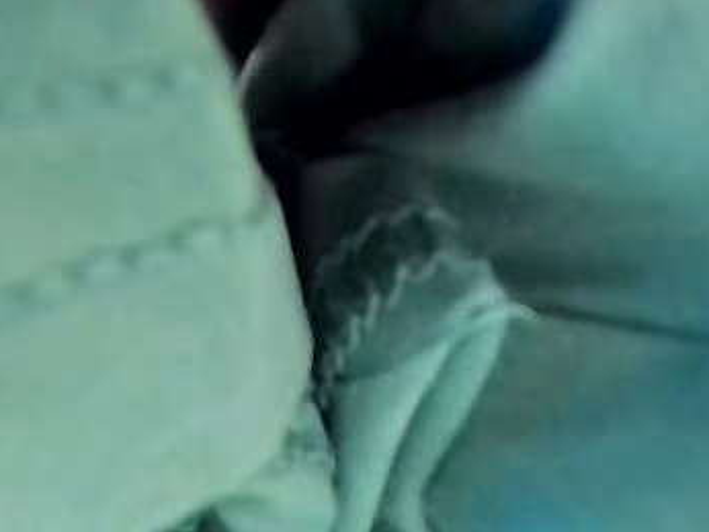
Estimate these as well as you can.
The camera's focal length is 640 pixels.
What depth does the camera see point (218, 254) at?
A) 12.7cm
B) 6.1cm

B

If I drew a straight line from point (705, 80) to point (406, 273), how long would it be?
A) 5.1cm
B) 3.4cm

B

How far off is point (87, 473) from whoever took this picture?
A) 5.7cm
B) 12.0cm

A

Estimate depth: point (351, 518).
A) 3.8cm
B) 6.3cm

B

